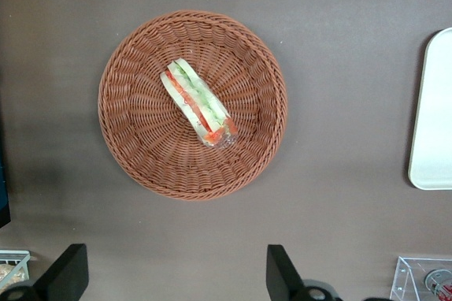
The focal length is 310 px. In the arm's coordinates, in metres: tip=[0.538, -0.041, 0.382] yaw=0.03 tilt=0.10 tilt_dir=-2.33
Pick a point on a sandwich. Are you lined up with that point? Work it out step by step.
Sandwich: pixel (198, 104)
Going straight down, the gripper lands at: (205, 144)
Error right in the image: about -0.010 m
Error up in the image: about 0.053 m
Image right, in the arm's axes = (cos(yaw), sin(yaw)) = (cos(0.03), sin(0.03)) = (1.000, 0.030)
Image up, in the arm's axes = (-sin(yaw), cos(yaw)) = (-0.030, 1.000)
Move = error right * image right + error up * image up = -0.010 * (1.000, 0.030) + 0.053 * (-0.030, 1.000) = (-0.012, 0.053) m
New position = tip + move = (0.538, -0.041) + (-0.012, 0.053) = (0.526, 0.012) m
Length of the move = sqrt((-0.012)^2 + 0.053^2) = 0.054 m
Lined up (within 0.02 m)? 0.054 >= 0.02, so no
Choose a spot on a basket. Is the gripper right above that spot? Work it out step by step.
Basket: pixel (136, 155)
Going straight down, the gripper lands at: (205, 144)
Error right in the image: about -0.123 m
Error up in the image: about -0.038 m
Image right, in the arm's axes = (cos(yaw), sin(yaw)) = (cos(0.03), sin(0.03)) = (1.000, 0.030)
Image up, in the arm's axes = (-sin(yaw), cos(yaw)) = (-0.030, 1.000)
Move = error right * image right + error up * image up = -0.123 * (1.000, 0.030) + (-0.038) * (-0.030, 1.000) = (-0.122, -0.042) m
New position = tip + move = (0.538, -0.041) + (-0.122, -0.042) = (0.416, -0.083) m
Length of the move = sqrt((-0.122)^2 + (-0.042)^2) = 0.129 m
Lined up (within 0.02 m)? 0.129 >= 0.02, so no
